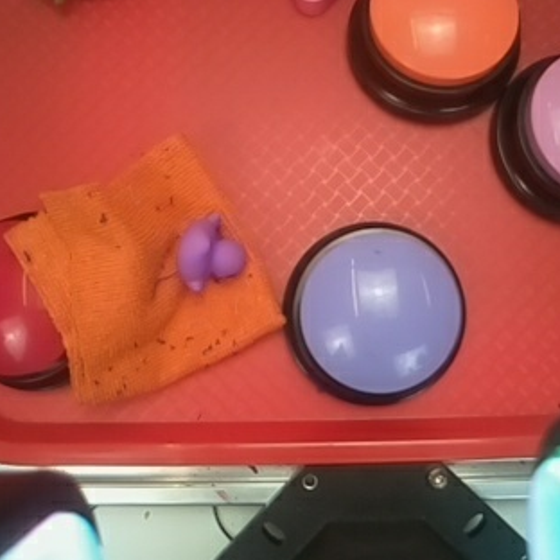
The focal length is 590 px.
the purple button width across	8 cm
farther from lens, the folded orange cloth or the red tray	the red tray
